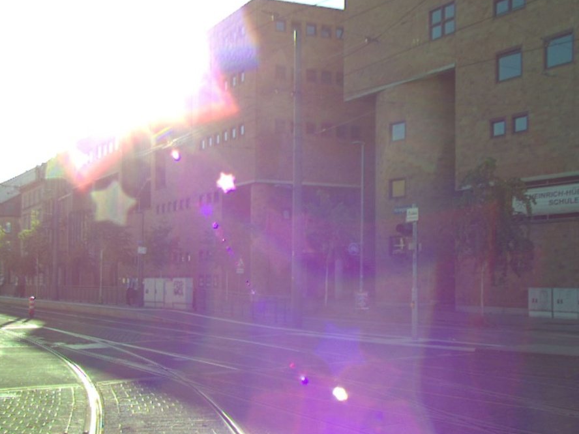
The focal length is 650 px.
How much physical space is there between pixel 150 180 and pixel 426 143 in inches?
1323

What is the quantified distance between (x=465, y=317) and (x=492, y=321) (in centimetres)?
433

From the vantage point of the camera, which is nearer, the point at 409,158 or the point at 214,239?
the point at 409,158

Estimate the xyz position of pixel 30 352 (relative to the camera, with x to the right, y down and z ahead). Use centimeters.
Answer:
(-540, 272, 1300)

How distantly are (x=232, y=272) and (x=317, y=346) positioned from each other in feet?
114

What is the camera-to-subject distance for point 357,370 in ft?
35.3

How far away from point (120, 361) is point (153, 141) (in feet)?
167

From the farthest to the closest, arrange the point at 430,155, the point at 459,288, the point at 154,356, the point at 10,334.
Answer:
1. the point at 430,155
2. the point at 459,288
3. the point at 10,334
4. the point at 154,356

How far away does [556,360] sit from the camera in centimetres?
1259

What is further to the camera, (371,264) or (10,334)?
(371,264)

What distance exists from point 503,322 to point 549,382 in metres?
19.6

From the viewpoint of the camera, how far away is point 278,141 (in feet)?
154

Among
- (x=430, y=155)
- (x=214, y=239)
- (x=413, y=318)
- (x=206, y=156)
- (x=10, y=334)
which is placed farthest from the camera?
(x=206, y=156)

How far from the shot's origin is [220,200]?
163 feet

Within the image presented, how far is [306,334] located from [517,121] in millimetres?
21856

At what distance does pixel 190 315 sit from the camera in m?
24.7

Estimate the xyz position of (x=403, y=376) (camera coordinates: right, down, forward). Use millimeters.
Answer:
(1772, 2438, 10244)

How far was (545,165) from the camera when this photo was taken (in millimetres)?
32359

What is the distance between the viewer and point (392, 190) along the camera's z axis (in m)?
40.0

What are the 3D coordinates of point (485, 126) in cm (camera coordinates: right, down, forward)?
(1002, -450, 3501)

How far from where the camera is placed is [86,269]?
67.5 meters

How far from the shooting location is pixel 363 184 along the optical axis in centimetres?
4915
